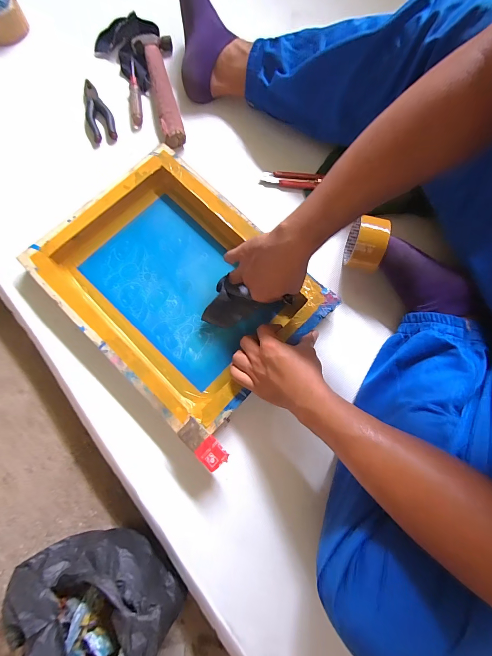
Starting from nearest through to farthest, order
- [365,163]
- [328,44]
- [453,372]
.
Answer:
[365,163], [453,372], [328,44]

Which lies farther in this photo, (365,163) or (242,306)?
(242,306)

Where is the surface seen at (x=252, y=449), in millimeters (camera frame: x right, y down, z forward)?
(10, 187, 477)

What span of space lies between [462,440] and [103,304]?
54.3 cm

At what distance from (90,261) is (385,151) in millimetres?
462

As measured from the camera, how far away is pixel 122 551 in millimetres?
418

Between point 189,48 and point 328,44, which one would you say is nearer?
point 328,44

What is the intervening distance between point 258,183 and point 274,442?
0.458 metres

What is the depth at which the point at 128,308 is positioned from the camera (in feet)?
1.681

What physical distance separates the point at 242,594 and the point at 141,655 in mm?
138

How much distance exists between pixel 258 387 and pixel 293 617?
0.312 meters

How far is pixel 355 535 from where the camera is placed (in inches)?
13.60

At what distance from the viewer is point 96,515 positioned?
0.501m

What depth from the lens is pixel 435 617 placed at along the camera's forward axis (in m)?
0.290

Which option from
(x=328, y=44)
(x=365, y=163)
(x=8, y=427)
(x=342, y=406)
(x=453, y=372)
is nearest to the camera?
(x=365, y=163)

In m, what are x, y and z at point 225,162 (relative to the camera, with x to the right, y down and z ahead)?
(-0.039, -0.314, 0.587)

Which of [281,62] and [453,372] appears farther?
[281,62]

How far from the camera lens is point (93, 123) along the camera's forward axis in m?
0.573

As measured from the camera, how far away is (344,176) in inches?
12.90

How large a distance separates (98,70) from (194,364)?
621 millimetres

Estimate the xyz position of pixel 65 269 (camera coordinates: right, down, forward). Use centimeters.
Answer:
(-29.6, -9.6, 50.6)

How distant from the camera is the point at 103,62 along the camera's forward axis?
0.613 metres

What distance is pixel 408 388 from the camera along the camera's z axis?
43.5 cm
